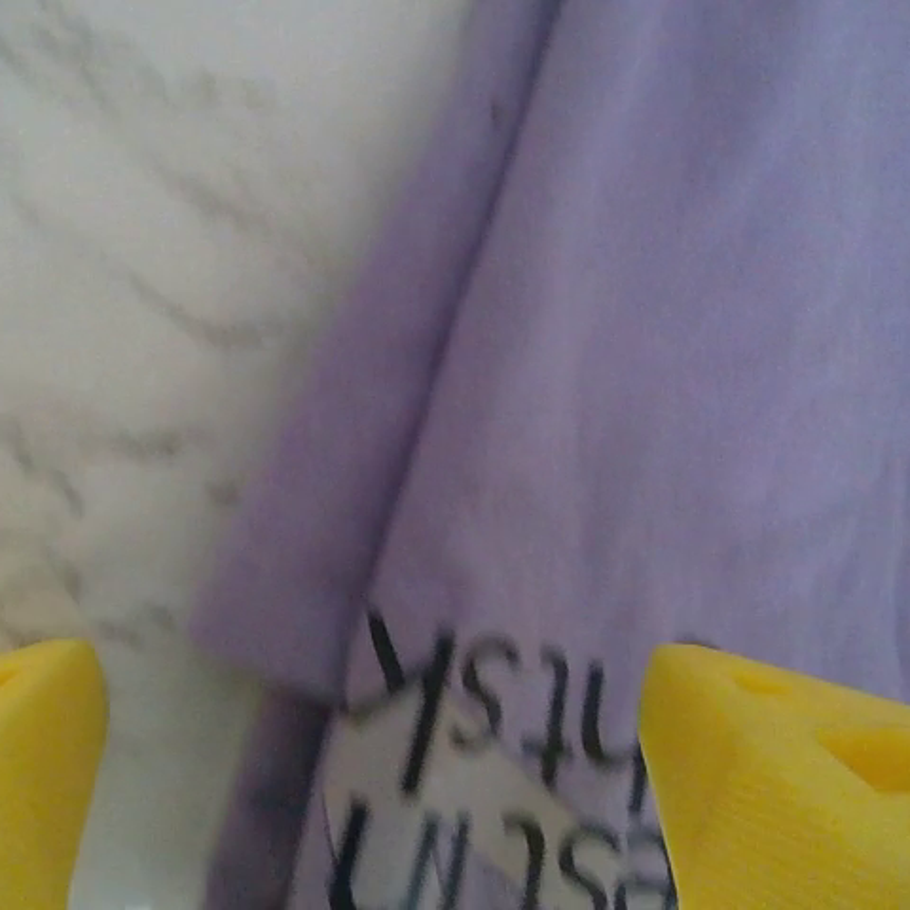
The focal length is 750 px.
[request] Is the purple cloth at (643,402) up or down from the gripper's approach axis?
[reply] up
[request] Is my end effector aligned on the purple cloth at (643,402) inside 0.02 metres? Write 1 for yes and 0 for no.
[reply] 0
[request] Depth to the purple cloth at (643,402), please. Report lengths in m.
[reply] 0.12 metres
